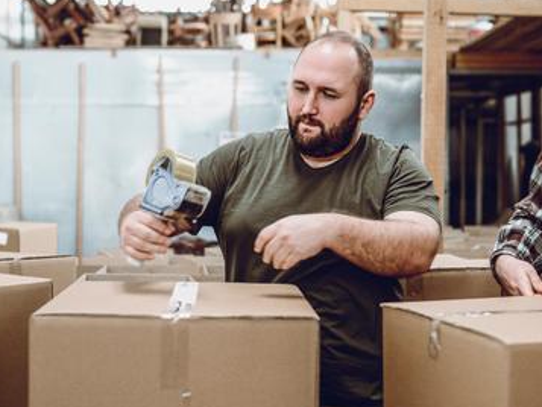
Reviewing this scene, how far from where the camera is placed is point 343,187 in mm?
1748

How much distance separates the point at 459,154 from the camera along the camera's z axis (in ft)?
35.0

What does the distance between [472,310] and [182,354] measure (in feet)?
1.54

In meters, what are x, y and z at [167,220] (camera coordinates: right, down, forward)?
(-0.20, 0.04, 1.46)

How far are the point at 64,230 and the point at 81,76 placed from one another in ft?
5.40

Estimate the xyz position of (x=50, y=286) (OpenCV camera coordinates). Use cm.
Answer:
(-48, 18, 161)

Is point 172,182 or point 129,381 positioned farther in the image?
point 172,182

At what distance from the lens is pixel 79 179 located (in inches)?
312

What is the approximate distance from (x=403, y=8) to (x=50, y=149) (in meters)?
4.96

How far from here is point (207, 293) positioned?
132 cm

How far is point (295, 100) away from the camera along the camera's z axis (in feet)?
5.91

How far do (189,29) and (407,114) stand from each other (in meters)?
3.34

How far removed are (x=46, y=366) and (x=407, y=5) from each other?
137 inches

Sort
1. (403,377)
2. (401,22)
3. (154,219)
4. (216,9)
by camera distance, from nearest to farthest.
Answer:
1. (403,377)
2. (154,219)
3. (401,22)
4. (216,9)

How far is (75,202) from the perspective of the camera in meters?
7.99

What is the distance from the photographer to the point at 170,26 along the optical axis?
9.70 meters

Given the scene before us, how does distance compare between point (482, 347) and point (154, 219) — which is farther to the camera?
point (154, 219)

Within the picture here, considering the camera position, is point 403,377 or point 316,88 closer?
point 403,377

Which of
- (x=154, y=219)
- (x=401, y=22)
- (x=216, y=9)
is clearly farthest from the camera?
(x=216, y=9)

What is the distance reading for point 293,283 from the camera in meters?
1.62

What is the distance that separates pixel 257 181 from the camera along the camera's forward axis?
1844 mm

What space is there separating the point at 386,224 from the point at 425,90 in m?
1.73

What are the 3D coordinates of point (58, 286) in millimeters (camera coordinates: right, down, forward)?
(-589, 231, 2049)
